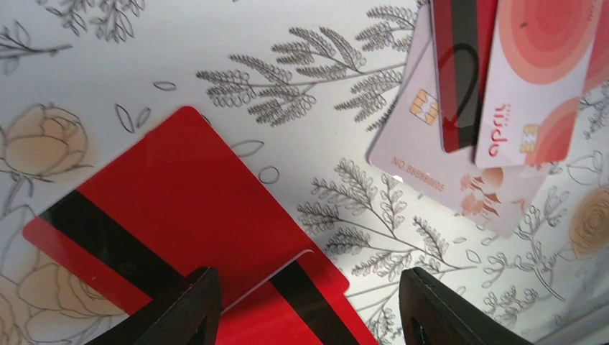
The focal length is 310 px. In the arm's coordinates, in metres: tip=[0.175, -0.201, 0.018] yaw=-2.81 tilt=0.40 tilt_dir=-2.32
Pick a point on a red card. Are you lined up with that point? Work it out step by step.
Red card: at (174, 212)
Going straight down, the gripper lands at: (298, 262)
Gap right in the image ≈ -0.037 m
Gap up in the image ≈ 0.023 m
Image right, in the arm's axes = (cos(yaw), sin(yaw)) = (cos(-2.81), sin(-2.81)) = (-0.946, -0.326)
Image up, in the arm's axes = (-sin(yaw), cos(yaw)) = (0.326, -0.946)
Move = gap right × image right + gap up × image up = -0.037 × (-0.946, -0.326) + 0.023 × (0.326, -0.946) = (0.042, -0.010) m
Target = tip + move = (0.175, -0.201) + (0.042, -0.010) = (0.217, -0.211) m
Distance to move = √(0.042² + (-0.010)²) = 0.043 m
Lined up (within 0.02 m)? 0.043 ≥ 0.02, so no
